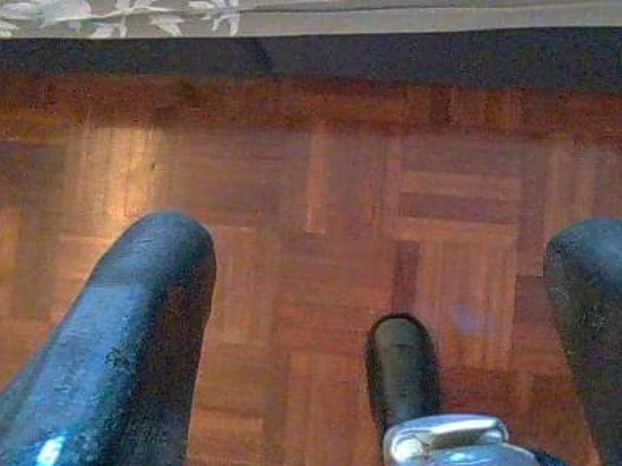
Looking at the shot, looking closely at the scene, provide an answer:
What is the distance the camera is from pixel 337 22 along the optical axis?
47.0 cm

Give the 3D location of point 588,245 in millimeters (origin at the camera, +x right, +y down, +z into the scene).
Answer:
(41, 2, 91)

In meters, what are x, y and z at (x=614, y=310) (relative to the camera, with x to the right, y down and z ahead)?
(0.040, 0.010, 0.080)

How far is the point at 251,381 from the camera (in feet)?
2.31

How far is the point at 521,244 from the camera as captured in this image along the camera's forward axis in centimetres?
67.4

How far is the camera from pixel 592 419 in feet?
0.30

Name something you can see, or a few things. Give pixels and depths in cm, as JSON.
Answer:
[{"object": "parquet floor", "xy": [302, 198], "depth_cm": 70.7}]

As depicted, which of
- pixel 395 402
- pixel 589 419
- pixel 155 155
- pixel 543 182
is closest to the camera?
pixel 589 419

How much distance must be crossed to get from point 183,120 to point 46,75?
17.7 cm

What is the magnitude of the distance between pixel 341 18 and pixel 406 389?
1.149 ft

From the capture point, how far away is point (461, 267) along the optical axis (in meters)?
0.68

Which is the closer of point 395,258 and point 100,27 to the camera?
point 100,27

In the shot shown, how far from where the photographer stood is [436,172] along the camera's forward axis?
2.258ft

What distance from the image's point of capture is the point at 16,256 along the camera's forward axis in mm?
741

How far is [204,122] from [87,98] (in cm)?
14.4

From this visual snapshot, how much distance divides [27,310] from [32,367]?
2.422ft

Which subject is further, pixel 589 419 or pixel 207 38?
pixel 207 38

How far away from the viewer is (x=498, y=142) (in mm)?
681
